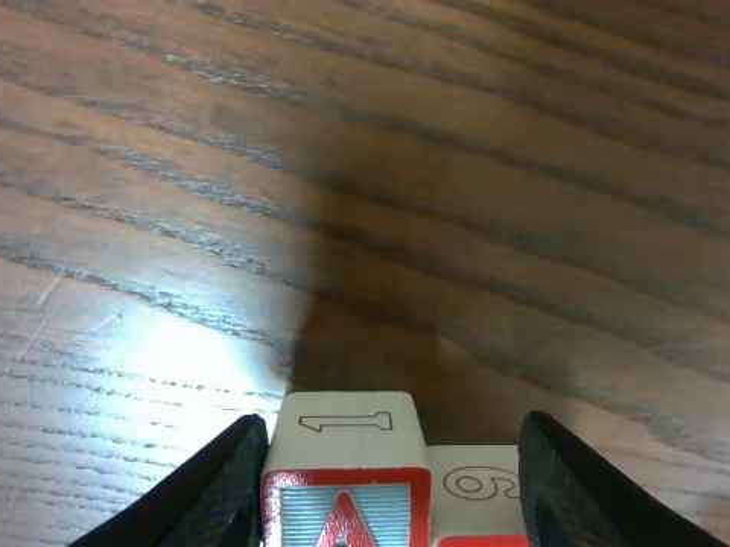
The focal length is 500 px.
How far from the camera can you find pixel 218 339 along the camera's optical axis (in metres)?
0.11

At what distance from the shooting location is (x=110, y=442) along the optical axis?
0.11m

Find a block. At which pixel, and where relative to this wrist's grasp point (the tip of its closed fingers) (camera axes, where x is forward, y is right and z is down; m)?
[344, 494], offset (-0.007, -0.008, 0.005)

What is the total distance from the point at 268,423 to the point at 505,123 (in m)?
0.09

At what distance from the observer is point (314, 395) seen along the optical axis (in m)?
0.11

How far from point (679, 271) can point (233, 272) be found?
101 millimetres

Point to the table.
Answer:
(514, 183)

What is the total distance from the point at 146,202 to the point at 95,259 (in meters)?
0.02

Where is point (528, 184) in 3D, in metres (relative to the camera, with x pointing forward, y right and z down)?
(0.105, 0.035, -0.019)

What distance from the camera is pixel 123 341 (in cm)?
10.9

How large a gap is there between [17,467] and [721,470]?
17.0cm

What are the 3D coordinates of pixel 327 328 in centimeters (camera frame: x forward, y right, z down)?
(11.0, -0.8, 1.2)

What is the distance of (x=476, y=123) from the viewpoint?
0.10 meters

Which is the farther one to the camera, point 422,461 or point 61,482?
point 61,482

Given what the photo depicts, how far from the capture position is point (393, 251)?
0.351ft

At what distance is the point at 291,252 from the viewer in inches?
4.19

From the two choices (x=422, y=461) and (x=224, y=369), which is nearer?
(x=422, y=461)

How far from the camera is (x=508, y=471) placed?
0.11m
